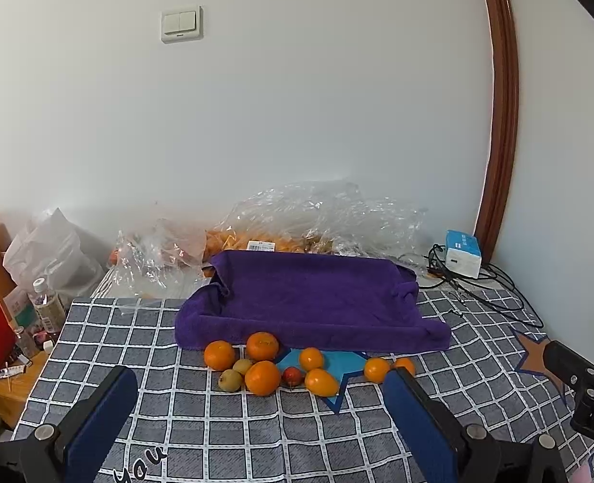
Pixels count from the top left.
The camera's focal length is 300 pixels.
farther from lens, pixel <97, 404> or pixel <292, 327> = Pixel <292, 327>
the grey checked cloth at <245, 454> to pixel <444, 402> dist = 25.6cm
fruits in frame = Yes
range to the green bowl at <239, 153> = Not in view
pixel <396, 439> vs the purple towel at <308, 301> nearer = Pixel <396, 439>
